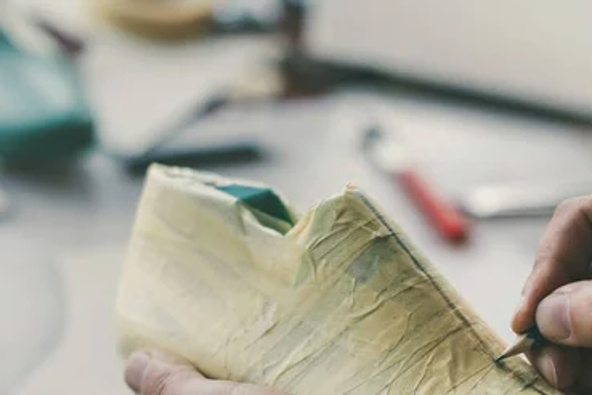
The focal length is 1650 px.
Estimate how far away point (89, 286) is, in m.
0.92
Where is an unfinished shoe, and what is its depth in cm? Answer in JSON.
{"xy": [377, 354], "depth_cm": 67.4}
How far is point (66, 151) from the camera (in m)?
1.05
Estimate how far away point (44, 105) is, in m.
1.04
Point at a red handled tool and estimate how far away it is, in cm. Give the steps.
Pixel: (416, 187)
Endpoints: (366, 130), (464, 240)
Size in pixels = √((464 − 366)² + (240 − 130)²) = 147 px
True size ≈ 9.4 cm
Distance from the camera = focal length × true size ÷ size in pixels = 1650 × 9.4 ÷ 147 = 105.5 cm
